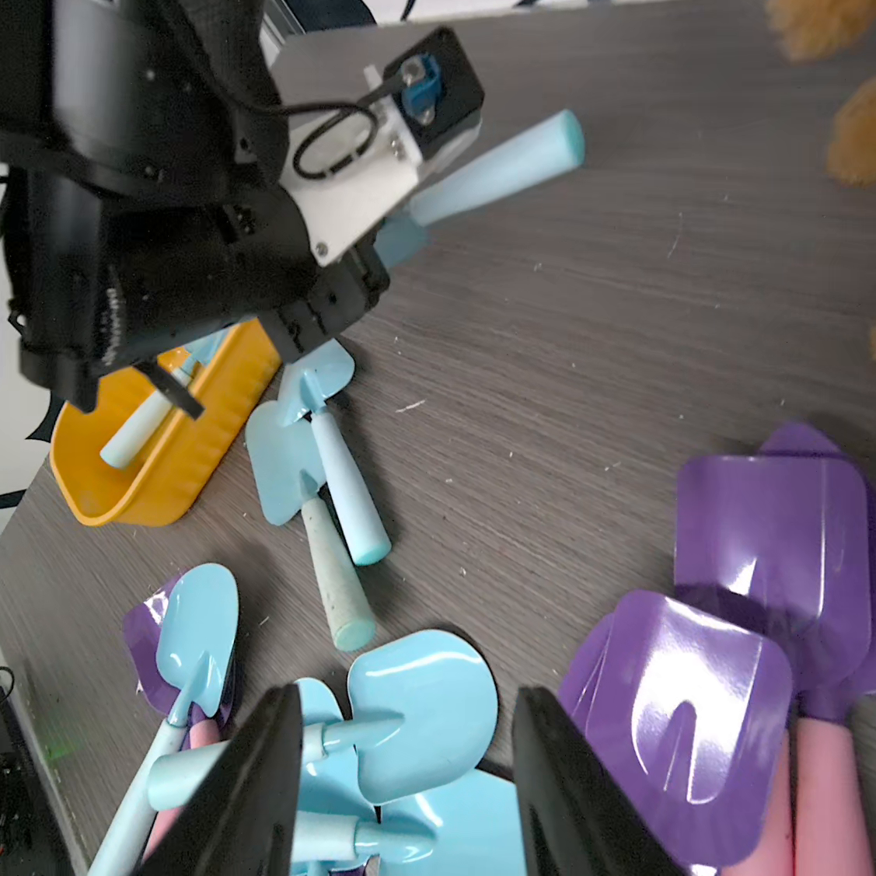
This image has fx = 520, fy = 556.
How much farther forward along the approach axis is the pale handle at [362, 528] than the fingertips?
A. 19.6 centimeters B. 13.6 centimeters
A
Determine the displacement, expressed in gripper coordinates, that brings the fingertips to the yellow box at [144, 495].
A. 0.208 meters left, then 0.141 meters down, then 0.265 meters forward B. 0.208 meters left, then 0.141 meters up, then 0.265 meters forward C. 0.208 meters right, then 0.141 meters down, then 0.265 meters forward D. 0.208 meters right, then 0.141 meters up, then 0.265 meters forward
A
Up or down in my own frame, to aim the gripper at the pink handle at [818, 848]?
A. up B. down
B
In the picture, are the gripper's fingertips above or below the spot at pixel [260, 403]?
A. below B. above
A
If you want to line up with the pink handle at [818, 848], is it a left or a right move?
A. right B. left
A
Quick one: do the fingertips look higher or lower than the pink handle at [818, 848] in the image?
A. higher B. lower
A
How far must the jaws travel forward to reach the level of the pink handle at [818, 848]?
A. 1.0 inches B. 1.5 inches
B
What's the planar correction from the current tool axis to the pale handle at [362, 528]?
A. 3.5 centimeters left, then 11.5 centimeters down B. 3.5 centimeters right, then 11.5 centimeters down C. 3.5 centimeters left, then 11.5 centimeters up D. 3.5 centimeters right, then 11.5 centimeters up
A
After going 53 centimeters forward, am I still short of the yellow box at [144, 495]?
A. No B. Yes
A
